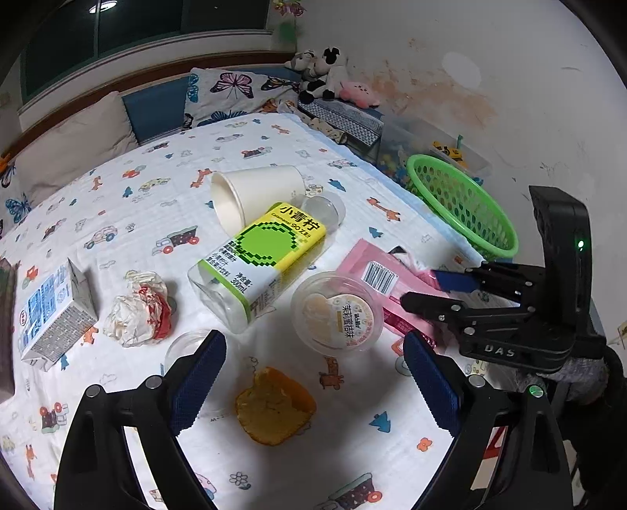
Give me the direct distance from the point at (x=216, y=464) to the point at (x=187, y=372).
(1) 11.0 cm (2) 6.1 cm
1
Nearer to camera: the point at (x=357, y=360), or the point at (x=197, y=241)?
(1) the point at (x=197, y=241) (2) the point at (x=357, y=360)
2
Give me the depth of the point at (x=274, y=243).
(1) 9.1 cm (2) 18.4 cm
2
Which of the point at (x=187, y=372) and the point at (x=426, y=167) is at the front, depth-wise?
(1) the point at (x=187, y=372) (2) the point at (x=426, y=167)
1
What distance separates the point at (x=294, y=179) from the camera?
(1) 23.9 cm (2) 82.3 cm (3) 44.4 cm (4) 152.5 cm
1
